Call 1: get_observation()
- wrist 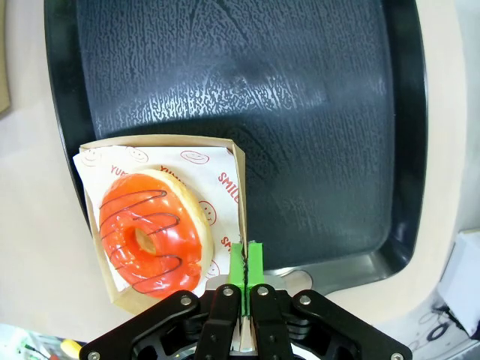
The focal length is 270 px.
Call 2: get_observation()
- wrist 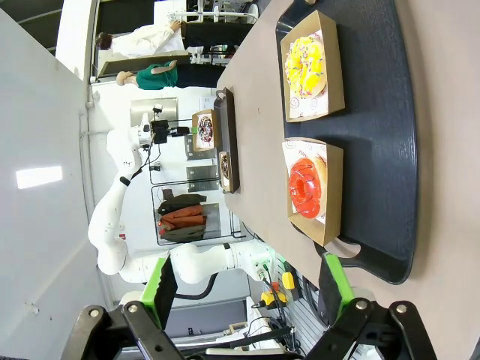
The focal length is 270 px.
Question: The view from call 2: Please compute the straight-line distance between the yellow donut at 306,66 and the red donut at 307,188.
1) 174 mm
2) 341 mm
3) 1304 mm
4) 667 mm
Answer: 1)

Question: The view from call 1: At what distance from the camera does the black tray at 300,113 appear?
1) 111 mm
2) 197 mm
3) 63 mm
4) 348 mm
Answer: 2)

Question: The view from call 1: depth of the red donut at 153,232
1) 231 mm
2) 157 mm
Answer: 2)

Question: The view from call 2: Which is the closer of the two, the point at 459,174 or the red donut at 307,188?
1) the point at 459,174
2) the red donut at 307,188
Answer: 1)

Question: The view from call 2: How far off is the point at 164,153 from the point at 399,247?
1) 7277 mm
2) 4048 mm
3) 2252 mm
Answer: 2)

